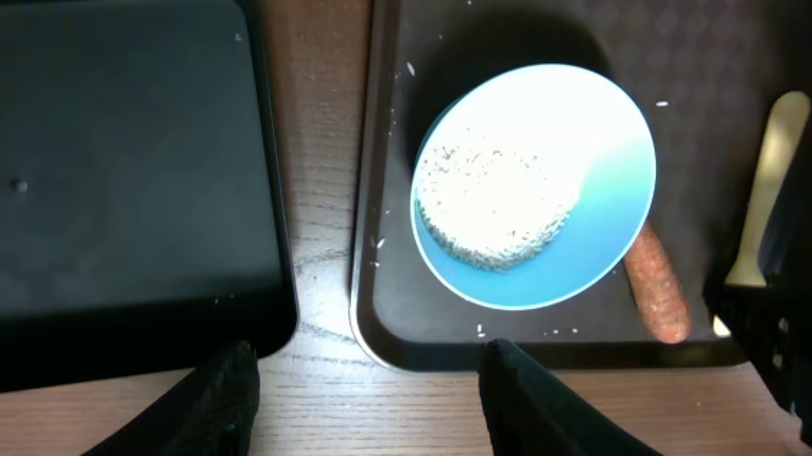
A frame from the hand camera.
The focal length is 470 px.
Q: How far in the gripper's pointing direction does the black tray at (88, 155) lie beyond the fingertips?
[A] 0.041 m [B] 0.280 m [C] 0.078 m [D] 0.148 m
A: [D] 0.148 m
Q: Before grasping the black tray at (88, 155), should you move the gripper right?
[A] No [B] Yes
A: [A] No
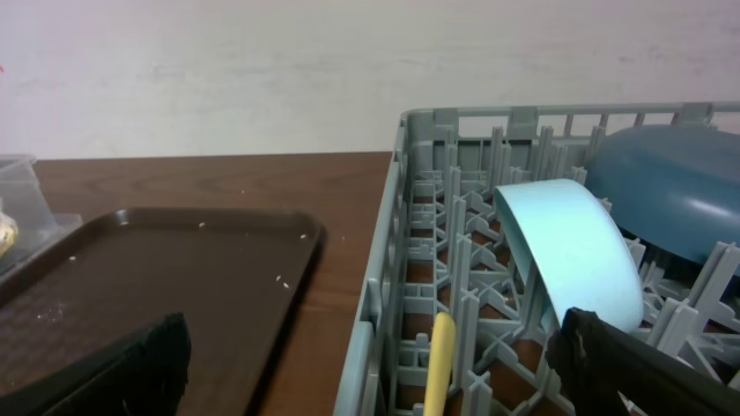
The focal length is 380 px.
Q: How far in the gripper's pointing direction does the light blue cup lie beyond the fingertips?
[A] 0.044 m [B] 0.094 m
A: [B] 0.094 m
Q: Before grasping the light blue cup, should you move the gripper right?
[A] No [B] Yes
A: [B] Yes
